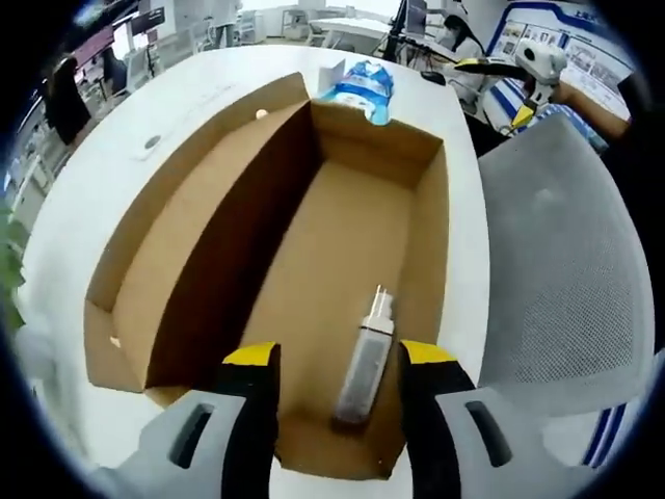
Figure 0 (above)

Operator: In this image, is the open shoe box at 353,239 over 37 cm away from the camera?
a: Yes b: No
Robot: b
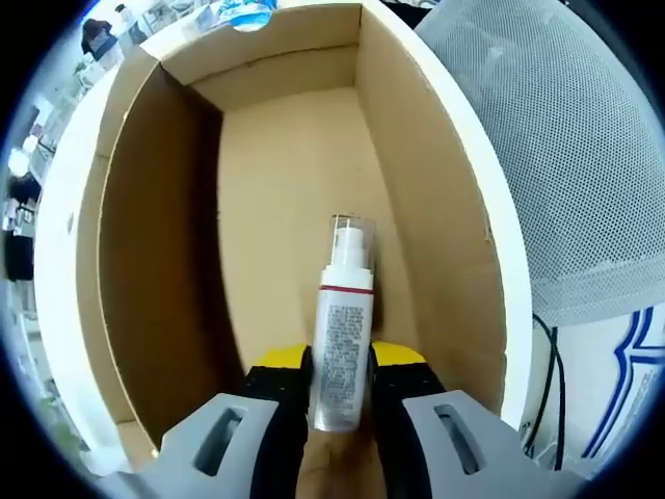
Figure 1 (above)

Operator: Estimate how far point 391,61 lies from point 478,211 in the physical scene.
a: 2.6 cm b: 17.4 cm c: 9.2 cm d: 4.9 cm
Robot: c
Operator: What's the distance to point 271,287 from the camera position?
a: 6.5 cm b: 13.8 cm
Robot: b
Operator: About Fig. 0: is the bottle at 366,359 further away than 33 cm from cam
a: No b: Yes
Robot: a
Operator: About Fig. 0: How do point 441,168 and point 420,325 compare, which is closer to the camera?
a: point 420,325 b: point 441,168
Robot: a
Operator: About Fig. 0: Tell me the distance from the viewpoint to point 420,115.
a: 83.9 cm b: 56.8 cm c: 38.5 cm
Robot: c
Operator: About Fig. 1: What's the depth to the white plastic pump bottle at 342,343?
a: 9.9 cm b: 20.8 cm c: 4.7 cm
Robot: a
